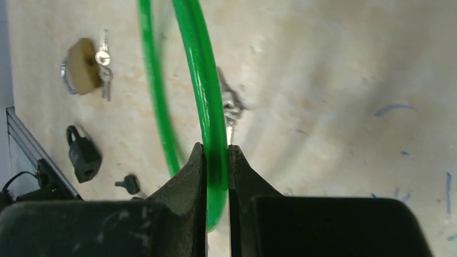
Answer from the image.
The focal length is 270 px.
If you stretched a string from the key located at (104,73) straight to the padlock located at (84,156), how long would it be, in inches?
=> Approx. 5in.
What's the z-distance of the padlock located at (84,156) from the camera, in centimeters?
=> Approx. 38cm.
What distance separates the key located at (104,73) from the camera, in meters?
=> Approx. 0.34m.
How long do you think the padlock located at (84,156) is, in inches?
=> Approx. 3in.
